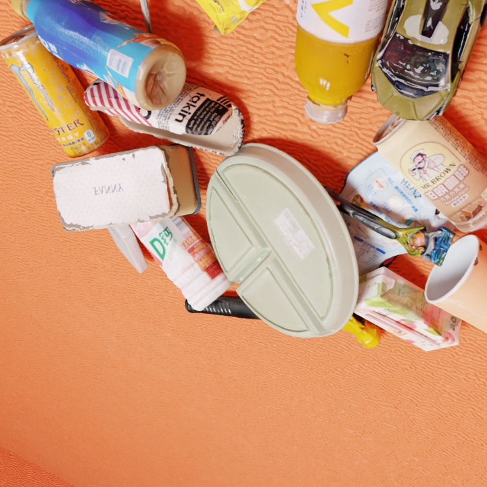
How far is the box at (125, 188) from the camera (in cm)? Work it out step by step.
Edge pixels: (55, 199), (196, 176)
Real size ≈ 16.6 cm
Size in the image = √((196 - 55)² + (199 - 176)²) = 143 px
Focal length ≈ 620 px
Depth = focal length × real size / size in the image = 620 × 16.6 / 143 = 72.0 cm
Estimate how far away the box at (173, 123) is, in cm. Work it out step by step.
Edge pixels: (86, 87), (243, 132)
Real size ≈ 16.9 cm
Size in the image = √((243 - 86)² + (132 - 87)²) = 163 px
Depth = focal length × real size / size in the image = 620 × 16.9 / 163 = 64.3 cm
